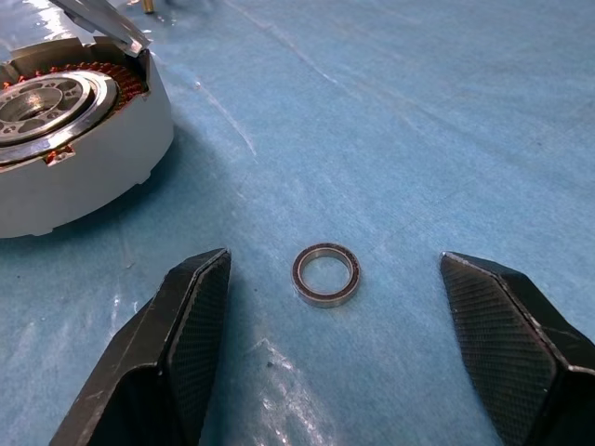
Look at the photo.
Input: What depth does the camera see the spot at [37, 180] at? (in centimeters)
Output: It's roughly 11.0 cm from the lens.
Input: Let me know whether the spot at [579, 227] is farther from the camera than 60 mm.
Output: Yes.
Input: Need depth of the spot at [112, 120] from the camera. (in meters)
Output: Roughly 0.117 m from the viewpoint.
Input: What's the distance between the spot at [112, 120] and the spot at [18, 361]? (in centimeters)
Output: Best guess: 7.7 cm.
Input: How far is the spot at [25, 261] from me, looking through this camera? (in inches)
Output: It's roughly 5.0 in from the lens.
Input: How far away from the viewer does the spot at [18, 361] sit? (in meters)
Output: I'd say 0.104 m.
